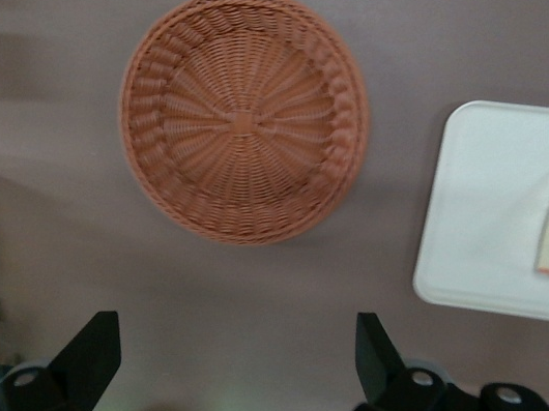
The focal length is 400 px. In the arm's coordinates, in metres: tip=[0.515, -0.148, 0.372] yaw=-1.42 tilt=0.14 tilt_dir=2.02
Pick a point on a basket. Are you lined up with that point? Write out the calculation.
Basket: at (244, 116)
Going straight down, the gripper lands at: (297, 171)
Gap right in the picture ≈ -0.065 m
Gap up in the picture ≈ 0.070 m
Picture right, in the arm's axes = (cos(yaw), sin(yaw)) = (cos(-1.42), sin(-1.42)) = (0.150, -0.989)
Picture up, in the arm's axes = (-sin(yaw), cos(yaw)) = (0.989, 0.150)
Move = gap right × picture right + gap up × picture up = -0.065 × (0.150, -0.989) + 0.070 × (0.989, 0.150) = (0.059, 0.075) m
Target = tip + move = (0.515, -0.148) + (0.059, 0.075) = (0.574, -0.073) m
Distance to move = √(0.059² + 0.075²) = 0.095 m
Lined up (within 0.02 m)? 0.095 ≥ 0.02, so no
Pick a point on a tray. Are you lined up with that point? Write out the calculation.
Tray: at (481, 226)
Going straight down, the gripper lands at: (297, 171)
Gap right in the picture ≈ 0.234 m
Gap up in the picture ≈ -0.071 m
Picture right, in the arm's axes = (cos(yaw), sin(yaw)) = (cos(-1.42), sin(-1.42)) = (0.150, -0.989)
Picture up, in the arm's axes = (-sin(yaw), cos(yaw)) = (0.989, 0.150)
Move = gap right × picture right + gap up × picture up = 0.234 × (0.150, -0.989) + (-0.071) × (0.989, 0.150) = (-0.035, -0.242) m
Target = tip + move = (0.515, -0.148) + (-0.035, -0.242) = (0.480, -0.390) m
Distance to move = √((-0.035)² + (-0.242)²) = 0.245 m
Lined up (within 0.02 m)? 0.245 ≥ 0.02, so no
